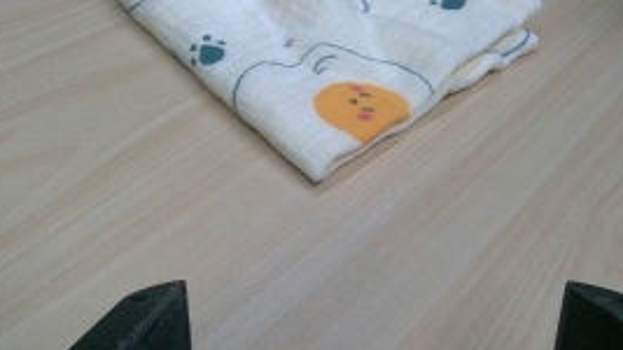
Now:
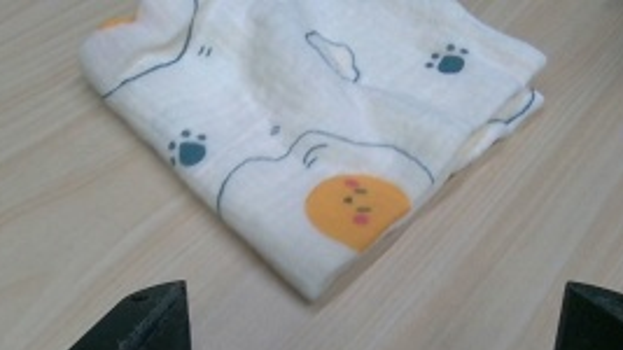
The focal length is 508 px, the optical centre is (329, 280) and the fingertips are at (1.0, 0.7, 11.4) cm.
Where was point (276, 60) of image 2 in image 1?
out of view
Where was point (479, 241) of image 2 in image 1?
[473, 149]
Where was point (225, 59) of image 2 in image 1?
out of view
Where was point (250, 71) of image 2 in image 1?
out of view
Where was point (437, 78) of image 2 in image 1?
[440, 13]
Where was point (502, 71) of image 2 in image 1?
[500, 8]
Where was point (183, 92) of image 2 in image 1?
[205, 5]
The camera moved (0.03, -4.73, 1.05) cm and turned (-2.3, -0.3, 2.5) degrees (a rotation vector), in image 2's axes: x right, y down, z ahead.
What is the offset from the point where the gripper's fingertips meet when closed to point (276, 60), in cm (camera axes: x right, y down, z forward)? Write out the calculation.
Match in image 1: out of view, so can't triangulate
Depth ≈ 20.0 cm
Right of the camera = (x - centre x) * depth / focal length = (276 - 329) * 20.0 / 508 = -2.1 cm
Down from the camera = (y - centre y) * depth / focal length = (60 - 280) * 20.0 / 508 = -8.7 cm
From the fingertips = (right, down, depth) - fingertips = (-2.1, -8.7, 20.0) - (1.0, 0.7, 11.4) = (-3.1, -9.4, 8.6) cm
Between the fingers? no
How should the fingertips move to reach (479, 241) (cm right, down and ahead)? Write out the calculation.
Match in image 1: (473, 149)
Lens distortion: small
Without the rotation = (473, 149) rotated by (2.3, 0.3, -2.5) degrees = (471, 120)
Shift in y = 120 - 241 = -121 px
Pixels from centre = 120 - 280 = -160 px
Depth = (focal length * move down - pixels from centre * move ahead) / shift = (508 * (-4.73) - (-160) * 1.05) / (-121) = (-2402.84 - (-168)) / (-121) = -2234.84 / (-121) = 18.5 cm
Right of the camera = (x - centre x) * depth / focal length = (479 - 329) * 18.5 / 508 = 5.5 cm
Down from the camera = (y - centre y) * depth / focal length = (241 - 280) * 18.5 / 508 = -1.4 cm
From the fingertips = (right, down, depth) - fingertips = (5.5, -1.4, 18.5) - (1.0, 0.7, 11.4) = (4.5, -2.1, 7.1) cm
Between the fingers? no
